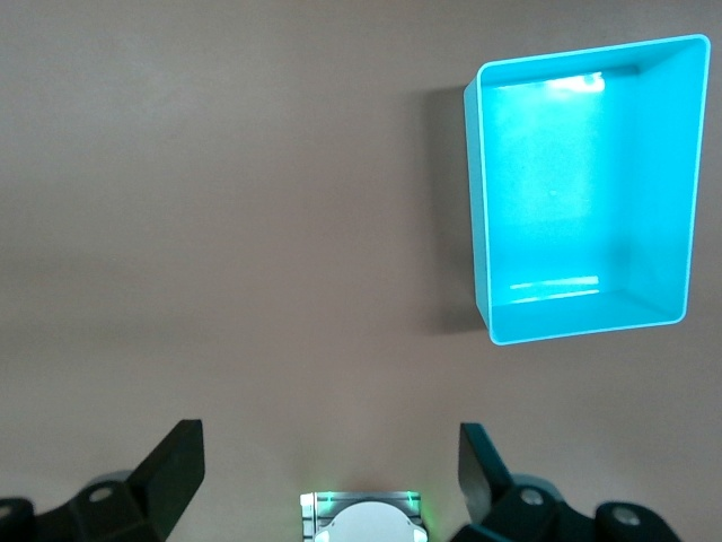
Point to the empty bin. x=481, y=226
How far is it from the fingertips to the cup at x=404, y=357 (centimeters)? I don't see the cup anywhere in the frame.
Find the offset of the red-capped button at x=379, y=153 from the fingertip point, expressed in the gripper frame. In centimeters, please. I don't see a red-capped button.
